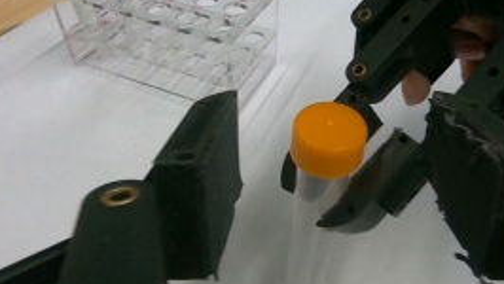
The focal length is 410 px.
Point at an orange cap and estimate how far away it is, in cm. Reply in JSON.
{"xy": [330, 131], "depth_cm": 11.4}
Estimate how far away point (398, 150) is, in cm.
12.6
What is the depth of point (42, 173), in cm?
26.8
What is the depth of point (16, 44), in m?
0.36
